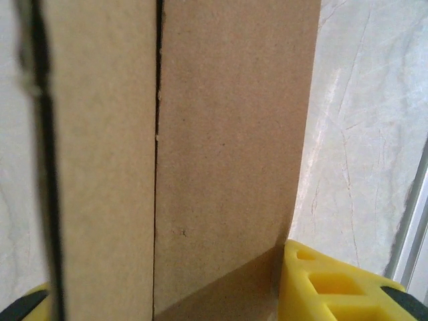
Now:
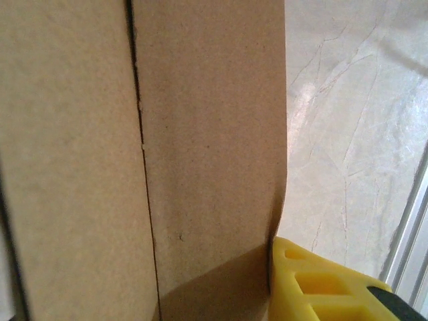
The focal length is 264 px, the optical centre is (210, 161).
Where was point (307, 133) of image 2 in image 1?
hidden
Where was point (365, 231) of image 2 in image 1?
[373, 187]
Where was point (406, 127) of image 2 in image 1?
[413, 68]
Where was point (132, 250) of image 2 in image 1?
moved
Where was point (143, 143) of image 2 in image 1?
moved
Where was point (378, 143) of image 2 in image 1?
[379, 90]
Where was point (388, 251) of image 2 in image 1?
[404, 208]
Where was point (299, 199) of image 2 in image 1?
hidden
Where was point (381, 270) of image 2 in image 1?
[397, 230]
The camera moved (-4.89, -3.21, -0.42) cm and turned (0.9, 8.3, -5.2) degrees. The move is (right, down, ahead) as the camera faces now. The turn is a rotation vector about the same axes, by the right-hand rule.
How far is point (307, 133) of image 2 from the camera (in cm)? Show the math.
Match in image 1: hidden, so can't triangulate
Depth ≈ 26.0 cm
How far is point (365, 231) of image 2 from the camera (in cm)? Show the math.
Match in image 1: (373, 187)
Lens distortion: small
With the camera's turn undone = (373, 187) rotated by (-0.9, -8.3, 5.2) degrees = (322, 201)
Disparity in x = 322 - 365 = -43 px
Pixels from centre = 322 - 210 = 112 px
Depth = (focal length × move right - pixels from centre × move ahead) / disparity = (264 × (-4.89) - 112 × (-0.42)) / (-43) = (-1290.96 - (-47.04)) / (-43) = -1243.92 / (-43) = 28.9 cm
